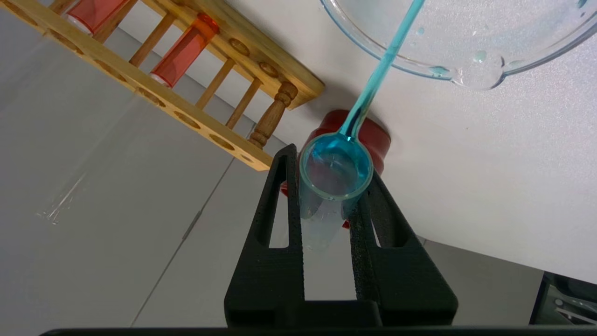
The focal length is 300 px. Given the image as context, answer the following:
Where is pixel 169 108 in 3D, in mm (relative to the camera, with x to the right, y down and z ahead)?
(-91, -41, 216)

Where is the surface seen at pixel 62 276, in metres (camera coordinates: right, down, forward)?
(-0.279, 0.133, 0.357)

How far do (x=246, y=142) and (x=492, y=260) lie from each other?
0.723m

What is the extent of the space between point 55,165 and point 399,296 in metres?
0.422

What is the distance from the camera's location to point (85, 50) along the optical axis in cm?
18.9

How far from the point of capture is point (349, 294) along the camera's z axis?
1.735 feet

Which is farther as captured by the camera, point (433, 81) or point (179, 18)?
point (179, 18)

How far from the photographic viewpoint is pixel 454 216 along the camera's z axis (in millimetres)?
387

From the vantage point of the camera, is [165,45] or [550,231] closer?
[550,231]

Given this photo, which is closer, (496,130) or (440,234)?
(496,130)

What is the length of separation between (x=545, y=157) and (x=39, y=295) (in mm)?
512

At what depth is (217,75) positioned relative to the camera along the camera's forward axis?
10.43 inches

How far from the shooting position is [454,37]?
12.4 cm

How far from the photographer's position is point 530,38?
0.330 ft

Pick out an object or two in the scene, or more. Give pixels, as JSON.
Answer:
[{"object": "slim clear teal-blue-pigment test tube", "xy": [333, 179]}, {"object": "shallow clear glass container", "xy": [447, 70]}]

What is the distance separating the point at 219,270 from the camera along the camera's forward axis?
433 millimetres

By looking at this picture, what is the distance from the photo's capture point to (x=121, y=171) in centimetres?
38.2

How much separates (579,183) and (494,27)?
0.518 feet
